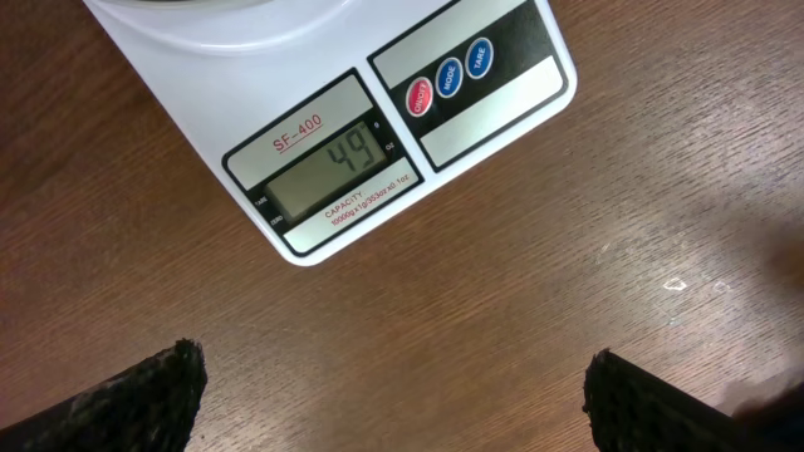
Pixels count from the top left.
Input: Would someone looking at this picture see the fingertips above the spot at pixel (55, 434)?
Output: Yes.
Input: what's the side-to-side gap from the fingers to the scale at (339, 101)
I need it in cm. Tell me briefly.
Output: My estimate is 2.5 cm to the left.
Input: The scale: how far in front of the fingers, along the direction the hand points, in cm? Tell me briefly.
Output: 10.1 cm more.
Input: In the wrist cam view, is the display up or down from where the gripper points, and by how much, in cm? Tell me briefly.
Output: A correction of 2.2 cm up.
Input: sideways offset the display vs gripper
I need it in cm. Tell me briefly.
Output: That's 2.2 cm to the left.
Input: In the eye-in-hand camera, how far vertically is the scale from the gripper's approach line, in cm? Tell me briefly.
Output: 4.5 cm up relative to the gripper axis.
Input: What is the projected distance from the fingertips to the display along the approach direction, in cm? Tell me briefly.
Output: Still 9.9 cm.
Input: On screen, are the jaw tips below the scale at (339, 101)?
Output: Yes.
